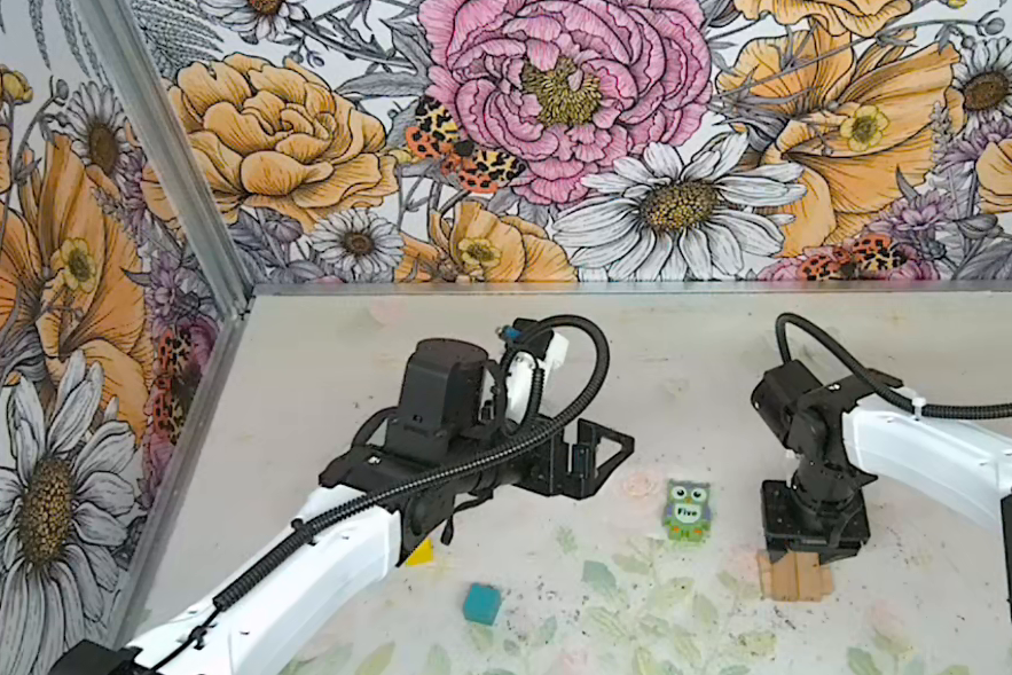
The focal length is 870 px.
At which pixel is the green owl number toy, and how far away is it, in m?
(685, 508), 0.996 m
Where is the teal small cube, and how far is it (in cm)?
(480, 601), 94.1 cm
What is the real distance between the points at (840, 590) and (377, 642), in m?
0.50
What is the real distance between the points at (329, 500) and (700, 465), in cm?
55.9
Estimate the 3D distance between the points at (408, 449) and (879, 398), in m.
0.36
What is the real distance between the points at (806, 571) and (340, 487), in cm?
53.2
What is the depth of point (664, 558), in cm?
97.5
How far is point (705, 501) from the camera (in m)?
1.01
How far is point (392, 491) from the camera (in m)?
0.57
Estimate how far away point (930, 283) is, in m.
1.29
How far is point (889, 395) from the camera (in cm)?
67.3
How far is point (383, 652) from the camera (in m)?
0.90
